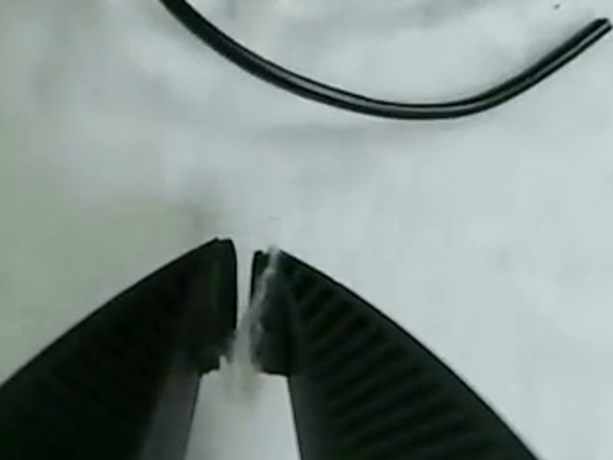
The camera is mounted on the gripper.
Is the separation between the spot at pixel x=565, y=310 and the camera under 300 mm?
Yep.
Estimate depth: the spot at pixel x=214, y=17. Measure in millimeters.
~162 mm.
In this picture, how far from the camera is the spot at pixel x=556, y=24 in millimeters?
~159 mm.
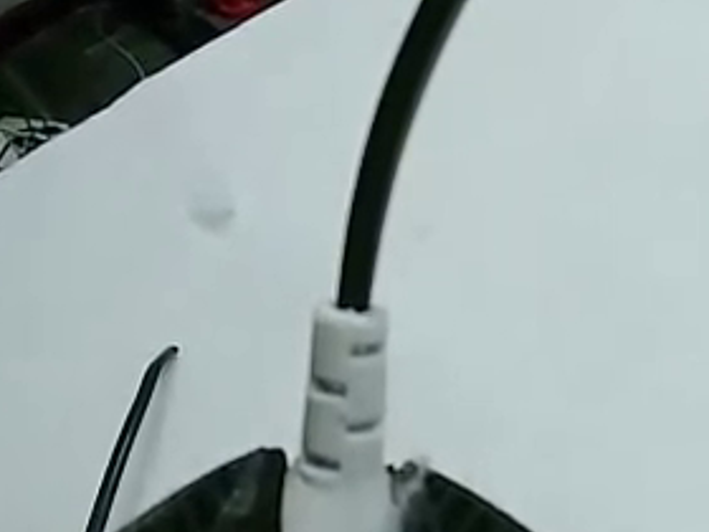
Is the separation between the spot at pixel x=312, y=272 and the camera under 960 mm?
Yep.
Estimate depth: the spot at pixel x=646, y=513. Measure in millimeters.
~291 mm.
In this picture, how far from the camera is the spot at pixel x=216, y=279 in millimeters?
~403 mm.
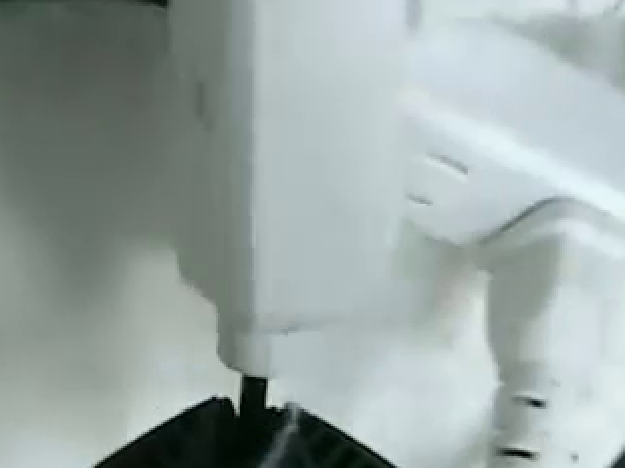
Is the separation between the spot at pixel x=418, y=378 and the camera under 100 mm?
Nope.
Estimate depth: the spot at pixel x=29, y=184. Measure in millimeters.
~143 mm.
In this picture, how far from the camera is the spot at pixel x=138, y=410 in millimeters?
~147 mm.
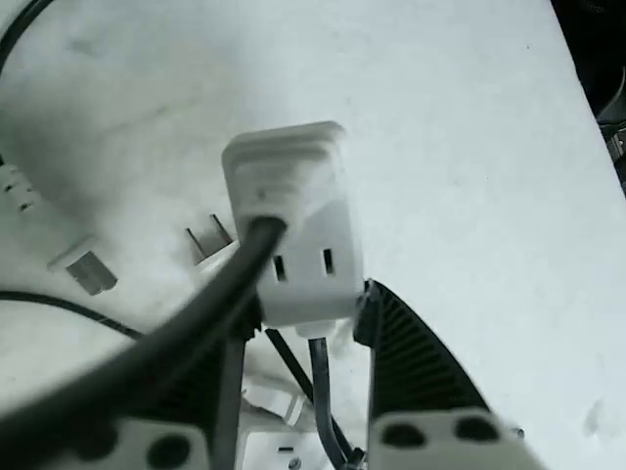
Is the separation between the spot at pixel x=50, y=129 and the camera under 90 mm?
Nope.
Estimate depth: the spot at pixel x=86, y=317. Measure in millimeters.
~174 mm.
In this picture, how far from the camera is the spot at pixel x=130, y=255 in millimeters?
~183 mm.
